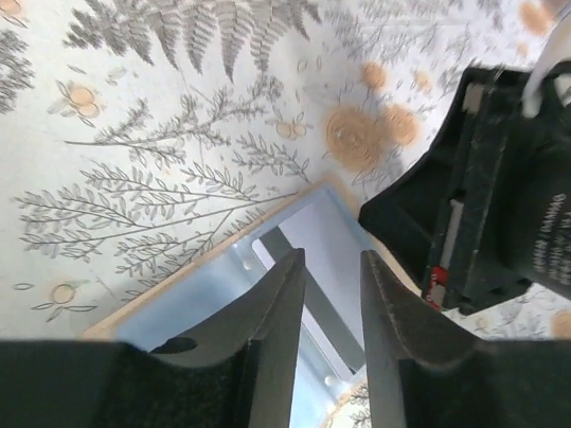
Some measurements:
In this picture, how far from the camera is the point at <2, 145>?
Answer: 21.0 centimetres
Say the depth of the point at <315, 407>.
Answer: 22.8 centimetres
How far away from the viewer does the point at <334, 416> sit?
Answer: 23.4 centimetres
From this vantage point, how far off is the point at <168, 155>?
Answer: 23.8 centimetres
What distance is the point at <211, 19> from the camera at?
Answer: 27.0 centimetres
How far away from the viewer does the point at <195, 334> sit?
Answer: 8.4 centimetres
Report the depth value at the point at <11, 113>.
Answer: 21.5 centimetres
